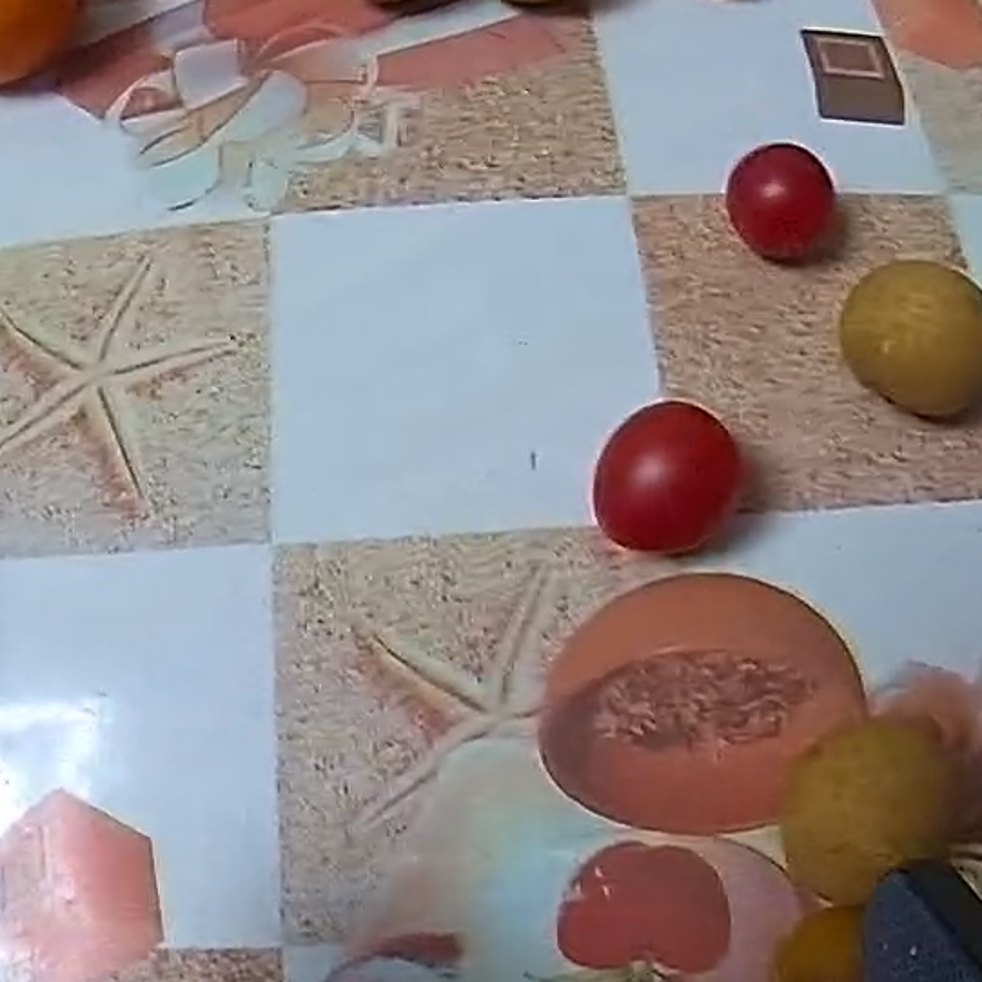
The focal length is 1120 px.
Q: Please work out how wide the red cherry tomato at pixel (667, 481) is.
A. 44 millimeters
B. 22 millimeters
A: B.
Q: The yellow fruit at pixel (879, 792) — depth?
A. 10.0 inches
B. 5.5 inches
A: B.
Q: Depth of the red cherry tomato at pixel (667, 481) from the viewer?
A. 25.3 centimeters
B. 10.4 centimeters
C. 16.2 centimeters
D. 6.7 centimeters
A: C.
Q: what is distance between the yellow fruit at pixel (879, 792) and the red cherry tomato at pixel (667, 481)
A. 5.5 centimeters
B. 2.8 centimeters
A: A.
